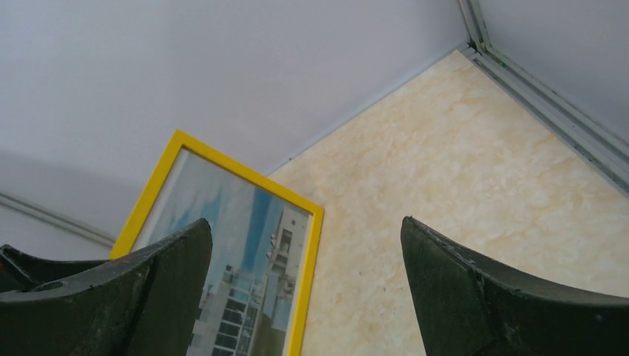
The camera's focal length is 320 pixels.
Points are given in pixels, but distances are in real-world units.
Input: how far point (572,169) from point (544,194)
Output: ~0.052 m
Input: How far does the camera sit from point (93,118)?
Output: ~0.761 m
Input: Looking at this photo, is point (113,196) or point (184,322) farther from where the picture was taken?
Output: point (113,196)
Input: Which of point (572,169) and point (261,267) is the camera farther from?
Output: point (261,267)
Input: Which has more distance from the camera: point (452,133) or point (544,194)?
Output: point (452,133)
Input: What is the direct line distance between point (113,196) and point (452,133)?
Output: ~0.919 m
